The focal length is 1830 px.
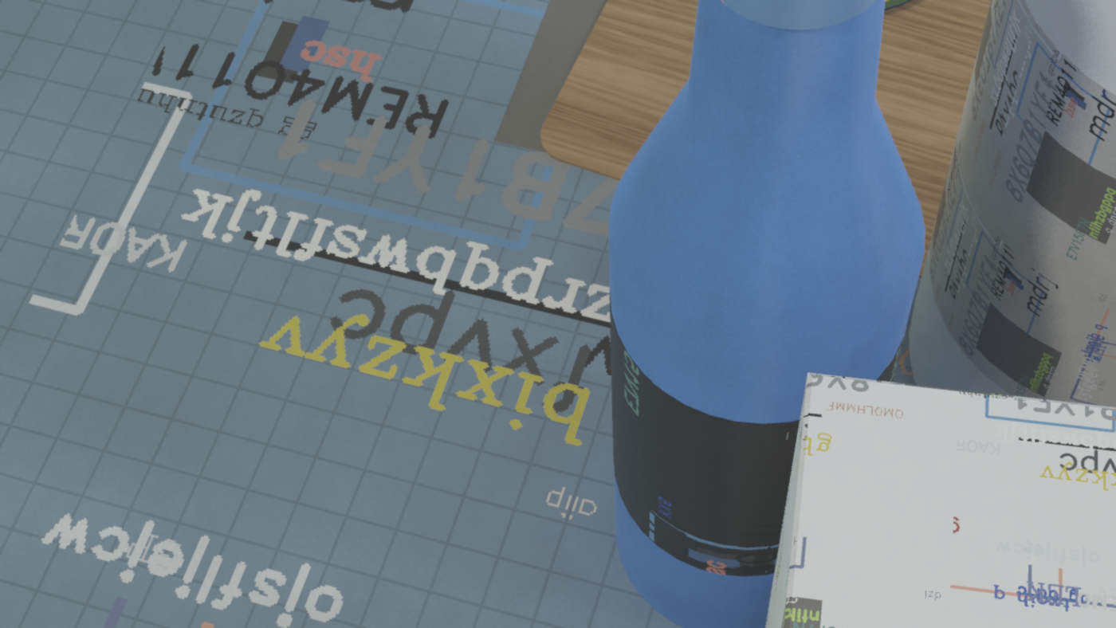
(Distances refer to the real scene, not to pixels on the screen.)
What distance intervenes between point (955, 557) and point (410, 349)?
24.1 centimetres

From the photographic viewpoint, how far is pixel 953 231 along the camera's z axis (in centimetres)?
42.4

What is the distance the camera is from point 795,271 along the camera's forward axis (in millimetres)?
318

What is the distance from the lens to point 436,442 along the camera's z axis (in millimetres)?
481

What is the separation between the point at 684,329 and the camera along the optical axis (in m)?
0.333

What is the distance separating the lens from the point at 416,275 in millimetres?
508

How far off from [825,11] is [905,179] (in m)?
0.068

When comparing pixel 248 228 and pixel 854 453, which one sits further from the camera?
pixel 248 228

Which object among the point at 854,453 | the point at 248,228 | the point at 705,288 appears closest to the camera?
the point at 854,453

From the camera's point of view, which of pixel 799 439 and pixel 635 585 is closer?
pixel 799 439

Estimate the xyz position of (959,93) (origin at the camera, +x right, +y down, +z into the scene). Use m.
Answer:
(0.117, -0.064, 0.533)

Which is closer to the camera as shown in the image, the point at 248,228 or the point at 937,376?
the point at 937,376

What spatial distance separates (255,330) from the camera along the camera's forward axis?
501 mm

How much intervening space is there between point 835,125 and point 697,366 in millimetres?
62

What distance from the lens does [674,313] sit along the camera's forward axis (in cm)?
33.3

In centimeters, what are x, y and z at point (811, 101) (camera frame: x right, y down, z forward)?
(4.0, -3.4, 29.0)

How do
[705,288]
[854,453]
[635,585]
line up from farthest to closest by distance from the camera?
[635,585] → [705,288] → [854,453]

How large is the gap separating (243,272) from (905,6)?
21.3 cm

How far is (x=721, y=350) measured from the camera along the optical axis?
1.089 feet

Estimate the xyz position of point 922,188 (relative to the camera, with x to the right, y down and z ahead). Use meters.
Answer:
(0.103, -0.035, 0.516)

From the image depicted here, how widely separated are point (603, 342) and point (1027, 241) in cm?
13.9

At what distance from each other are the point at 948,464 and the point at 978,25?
11.32 inches

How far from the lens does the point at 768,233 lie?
31.3 cm
